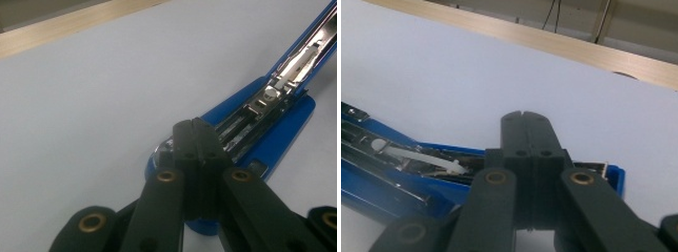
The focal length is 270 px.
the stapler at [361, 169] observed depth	0.15 meters
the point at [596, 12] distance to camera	1.31 meters
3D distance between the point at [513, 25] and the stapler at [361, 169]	0.32 meters
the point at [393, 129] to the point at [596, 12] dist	1.35 meters
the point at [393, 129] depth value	0.18 meters
